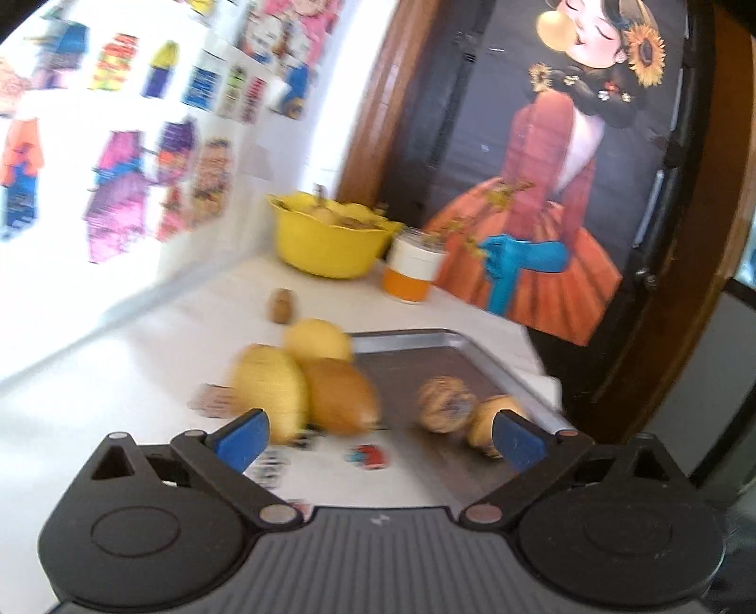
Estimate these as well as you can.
farther from lens, the orange-and-white cup at (413, 265) or the metal tray at (400, 361):
orange-and-white cup
object width the orange-and-white cup at (413, 265) (cm):
8.0
depth at the yellow bowl at (337, 252) (cm):
48.6
range the yellow bowl at (337, 252) to the orange-and-white cup at (413, 265) (cm):
11.6
